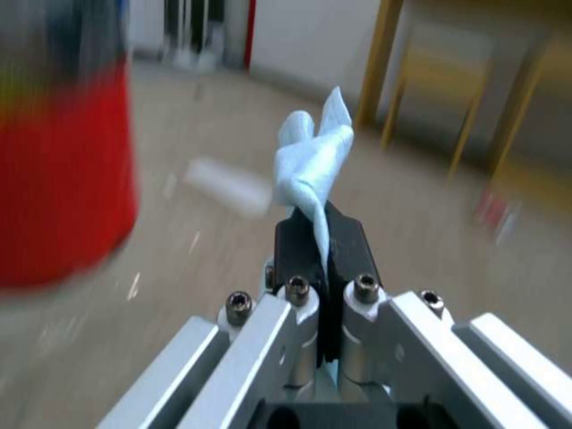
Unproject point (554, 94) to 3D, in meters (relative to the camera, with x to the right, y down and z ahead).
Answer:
(1.332, -0.450, 1.449)

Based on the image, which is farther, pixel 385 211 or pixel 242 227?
pixel 385 211

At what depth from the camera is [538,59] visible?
3.914 ft

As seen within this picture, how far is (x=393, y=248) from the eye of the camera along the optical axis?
1.924 feet

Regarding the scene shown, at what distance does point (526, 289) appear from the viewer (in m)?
0.557

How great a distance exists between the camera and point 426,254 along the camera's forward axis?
1.938 feet

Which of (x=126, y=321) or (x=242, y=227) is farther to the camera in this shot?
(x=242, y=227)

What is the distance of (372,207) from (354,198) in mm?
52

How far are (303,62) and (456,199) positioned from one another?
5.126ft

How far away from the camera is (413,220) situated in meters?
0.685

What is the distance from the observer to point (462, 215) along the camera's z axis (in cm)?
74.7

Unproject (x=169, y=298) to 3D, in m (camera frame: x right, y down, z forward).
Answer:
(-0.164, 0.087, 0.404)

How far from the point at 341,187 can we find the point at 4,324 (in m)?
0.675

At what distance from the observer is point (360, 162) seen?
3.104 feet

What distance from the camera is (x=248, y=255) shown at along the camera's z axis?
0.496 m

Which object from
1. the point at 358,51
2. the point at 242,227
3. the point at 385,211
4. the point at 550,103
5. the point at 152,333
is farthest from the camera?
the point at 358,51

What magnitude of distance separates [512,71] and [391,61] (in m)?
0.635
